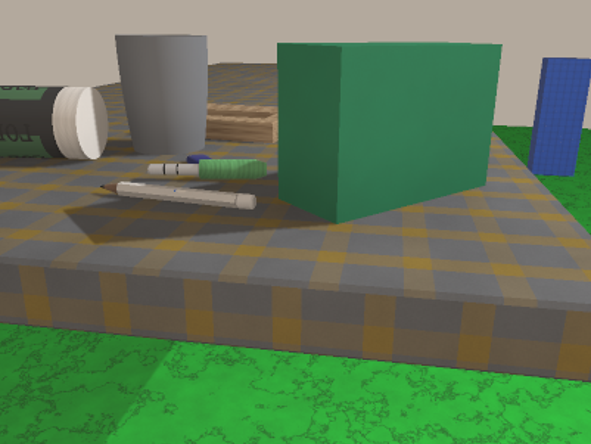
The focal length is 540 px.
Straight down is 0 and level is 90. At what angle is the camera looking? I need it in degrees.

About 70 degrees.

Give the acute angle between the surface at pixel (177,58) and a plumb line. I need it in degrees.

About 2 degrees.

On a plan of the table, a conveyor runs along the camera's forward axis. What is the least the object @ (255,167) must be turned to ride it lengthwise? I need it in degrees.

About 88 degrees.

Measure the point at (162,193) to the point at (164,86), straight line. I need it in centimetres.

About 11.3 centimetres.

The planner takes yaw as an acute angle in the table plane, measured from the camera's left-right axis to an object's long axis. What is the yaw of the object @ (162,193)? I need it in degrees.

About 18 degrees.

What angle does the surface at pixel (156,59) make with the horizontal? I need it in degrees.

About 88 degrees.

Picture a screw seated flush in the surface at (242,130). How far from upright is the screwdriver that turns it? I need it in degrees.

About 90 degrees.

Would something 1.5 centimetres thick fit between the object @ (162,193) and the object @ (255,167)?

Yep.

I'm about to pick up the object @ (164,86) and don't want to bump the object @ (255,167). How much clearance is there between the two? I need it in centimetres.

About 5.9 centimetres.

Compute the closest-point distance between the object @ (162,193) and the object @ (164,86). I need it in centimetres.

About 9.0 centimetres.

